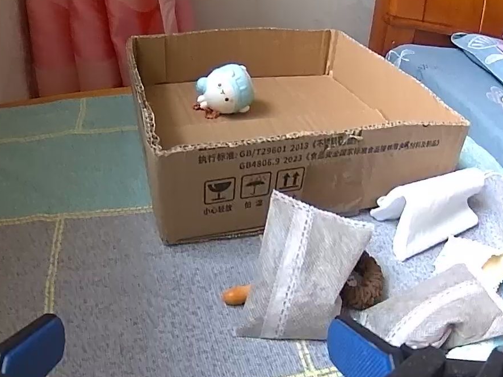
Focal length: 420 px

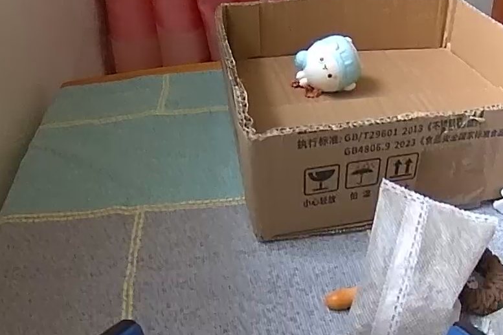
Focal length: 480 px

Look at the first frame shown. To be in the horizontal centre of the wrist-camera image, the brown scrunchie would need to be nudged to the left.
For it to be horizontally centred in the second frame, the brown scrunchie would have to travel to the left.
